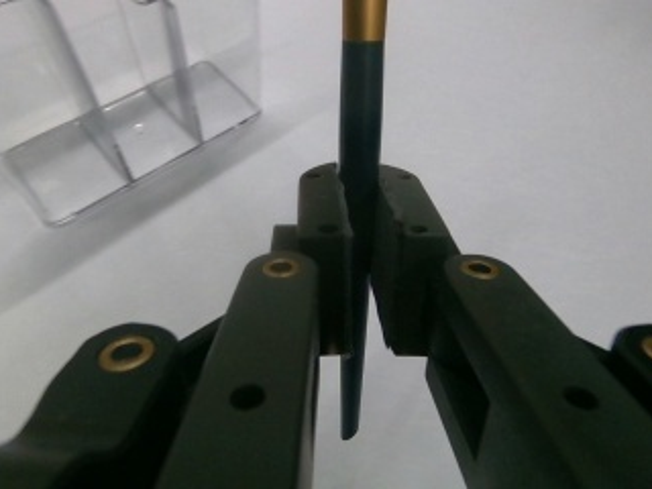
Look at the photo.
the organizer at 82,92 distance from lens = 0.169m.
the pencil at 359,123 camera distance = 0.098m.
the spot at pixel 29,49 distance from lens = 0.144m.
dist the organizer at 82,92 to the pencil at 359,123 = 0.126m.
the spot at pixel 157,198 or the spot at pixel 459,306 nearer camera = The spot at pixel 459,306.
camera depth of the spot at pixel 58,74 = 0.156m.
measured depth of the spot at pixel 487,210 = 0.236m.
the spot at pixel 439,347/the spot at pixel 274,125 closer to camera = The spot at pixel 439,347.
